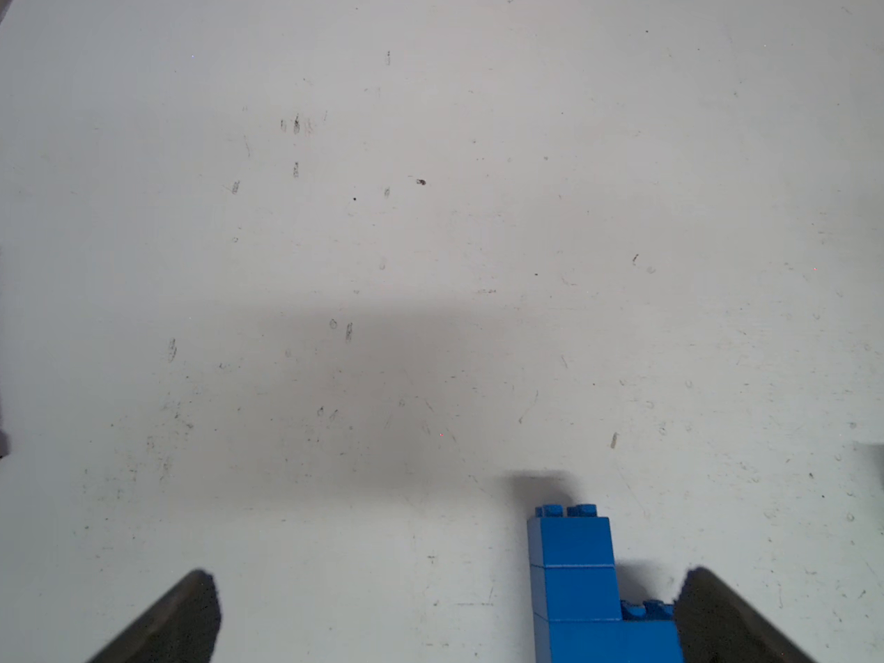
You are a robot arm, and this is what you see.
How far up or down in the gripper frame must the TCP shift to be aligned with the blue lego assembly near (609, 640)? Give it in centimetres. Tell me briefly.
Should be 10.8cm down.

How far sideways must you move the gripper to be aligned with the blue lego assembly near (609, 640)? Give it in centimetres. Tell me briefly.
Best guess: 6.7cm to the right.

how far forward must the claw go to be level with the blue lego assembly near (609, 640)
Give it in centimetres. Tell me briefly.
5.5cm ahead.

